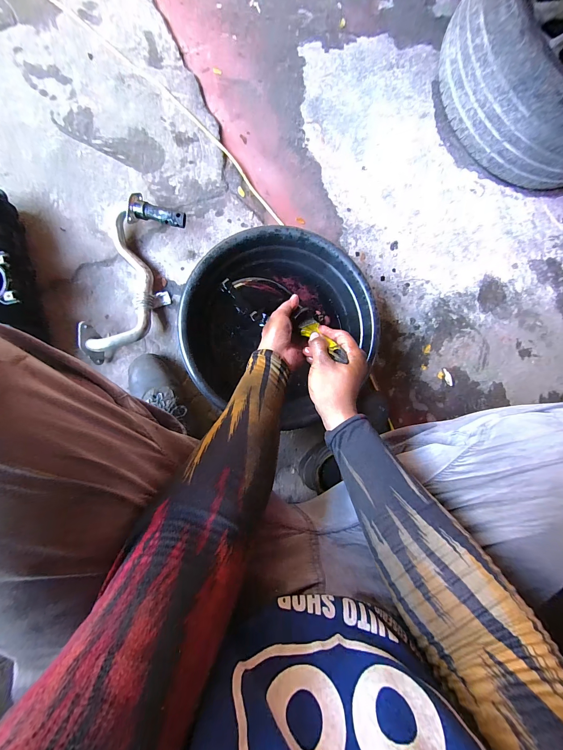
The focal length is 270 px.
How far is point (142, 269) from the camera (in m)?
0.560
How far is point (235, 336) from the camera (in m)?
0.528
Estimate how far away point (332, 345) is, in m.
0.401
